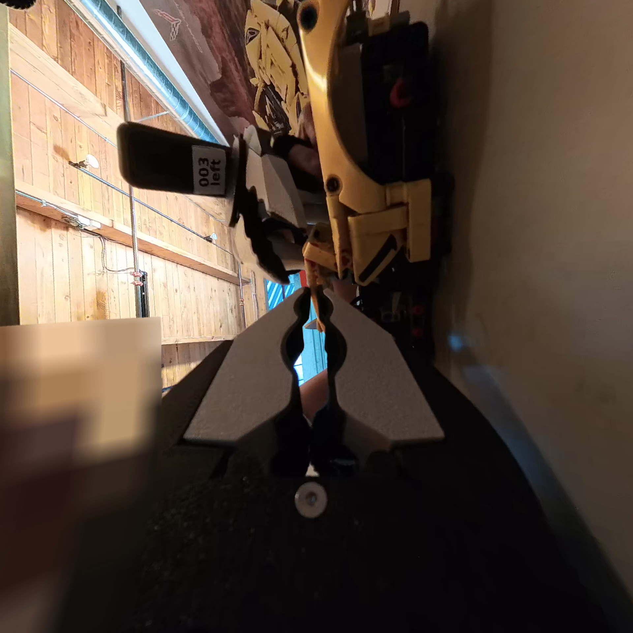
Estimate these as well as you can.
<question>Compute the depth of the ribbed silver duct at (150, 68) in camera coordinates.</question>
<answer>Around 280 cm.</answer>
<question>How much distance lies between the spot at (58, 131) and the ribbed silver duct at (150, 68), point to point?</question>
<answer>About 113 cm.</answer>
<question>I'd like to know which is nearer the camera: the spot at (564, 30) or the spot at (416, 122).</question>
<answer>The spot at (564, 30), by the look of it.</answer>
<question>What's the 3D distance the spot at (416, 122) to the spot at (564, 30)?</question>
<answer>Best guess: 6 cm.</answer>
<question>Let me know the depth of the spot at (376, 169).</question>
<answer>Its depth is about 10 cm.</answer>
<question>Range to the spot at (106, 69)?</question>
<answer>323 cm.</answer>
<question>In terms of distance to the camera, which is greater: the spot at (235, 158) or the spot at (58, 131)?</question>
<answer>The spot at (58, 131) is the more distant one.</answer>
